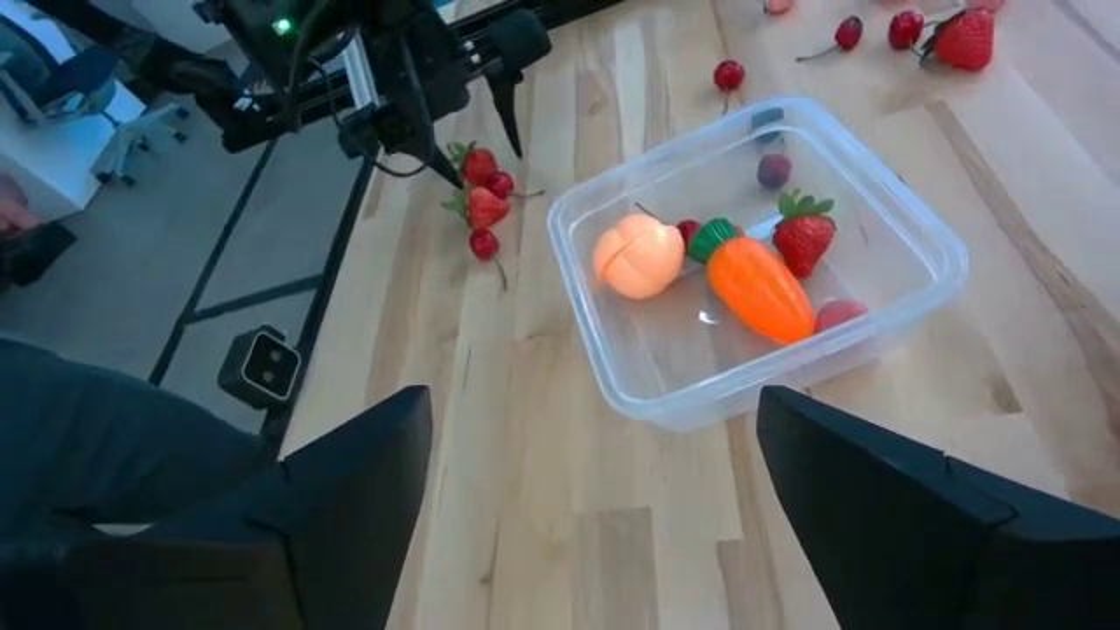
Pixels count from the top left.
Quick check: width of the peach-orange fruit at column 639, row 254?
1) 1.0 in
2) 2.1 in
2)
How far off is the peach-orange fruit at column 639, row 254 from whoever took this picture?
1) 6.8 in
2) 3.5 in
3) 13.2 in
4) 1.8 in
3)
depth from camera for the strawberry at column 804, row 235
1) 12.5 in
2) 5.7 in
1)
